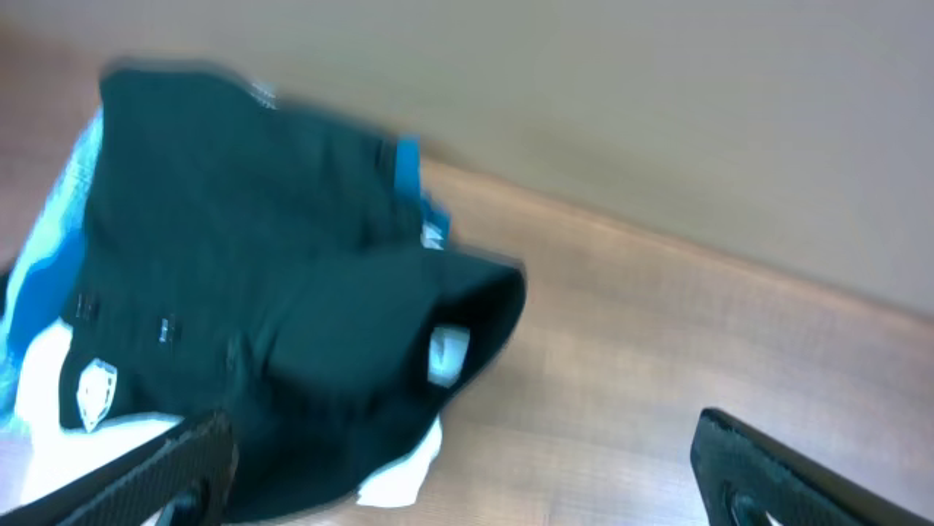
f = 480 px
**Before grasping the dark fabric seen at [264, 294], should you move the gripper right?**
no

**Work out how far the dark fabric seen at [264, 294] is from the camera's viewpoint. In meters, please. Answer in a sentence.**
Along the camera's viewing axis, the dark fabric seen at [264, 294] is 0.214 m out.

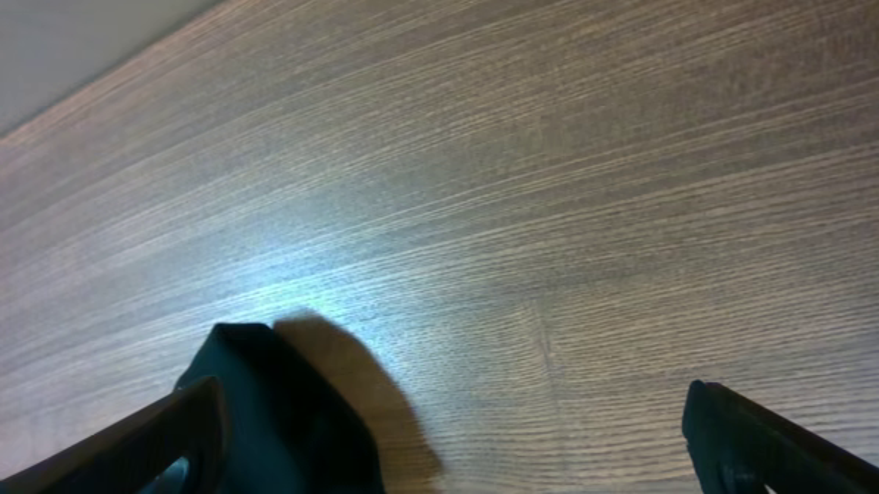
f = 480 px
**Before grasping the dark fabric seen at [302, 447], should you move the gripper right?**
no

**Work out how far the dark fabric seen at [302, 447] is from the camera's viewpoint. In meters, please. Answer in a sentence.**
Along the camera's viewing axis, the dark fabric seen at [302, 447] is 0.281 m out.

